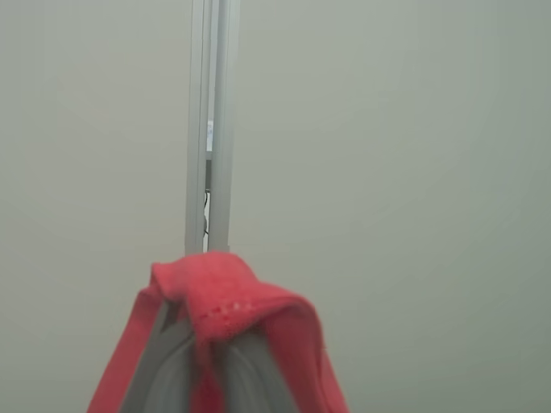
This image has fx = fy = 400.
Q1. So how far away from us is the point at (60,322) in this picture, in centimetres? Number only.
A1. 58.8

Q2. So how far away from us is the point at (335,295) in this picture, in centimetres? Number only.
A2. 74.0

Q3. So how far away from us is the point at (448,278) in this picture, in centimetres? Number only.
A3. 80.3

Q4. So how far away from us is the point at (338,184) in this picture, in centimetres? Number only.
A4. 73.3

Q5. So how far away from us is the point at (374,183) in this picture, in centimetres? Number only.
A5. 75.2

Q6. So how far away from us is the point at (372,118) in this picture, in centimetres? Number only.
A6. 74.3

